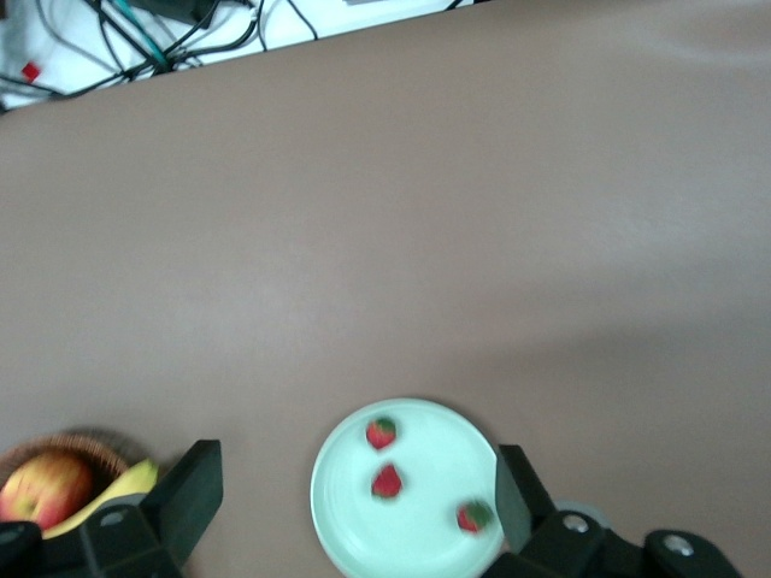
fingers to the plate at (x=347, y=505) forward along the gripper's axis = 312 mm
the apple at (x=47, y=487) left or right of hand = Left
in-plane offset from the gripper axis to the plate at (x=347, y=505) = Left: 34 mm, down: 189 mm
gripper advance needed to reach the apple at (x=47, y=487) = 274 mm
